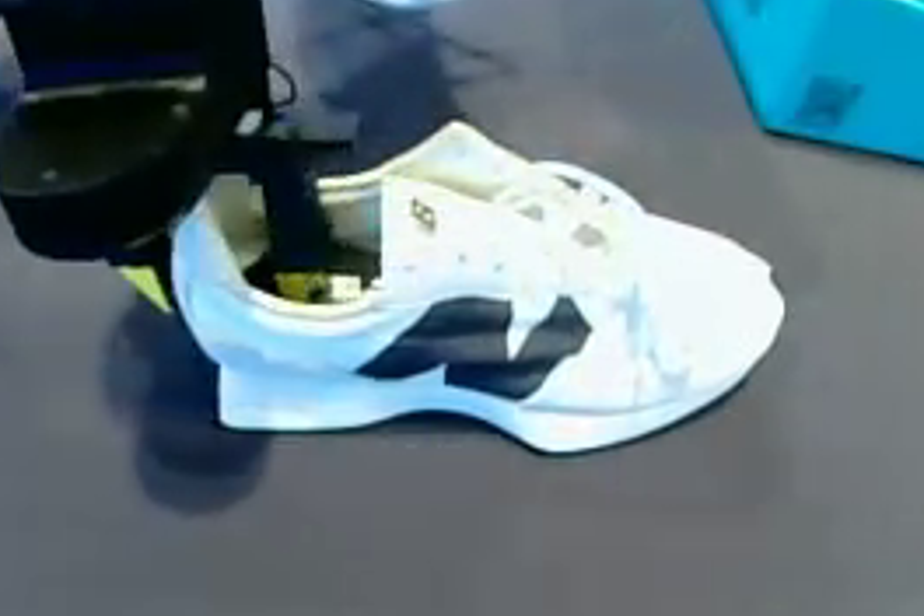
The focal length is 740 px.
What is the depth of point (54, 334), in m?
0.358
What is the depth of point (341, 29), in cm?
49.4
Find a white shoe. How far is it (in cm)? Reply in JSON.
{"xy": [502, 327], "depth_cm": 30.0}
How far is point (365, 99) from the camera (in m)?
0.457
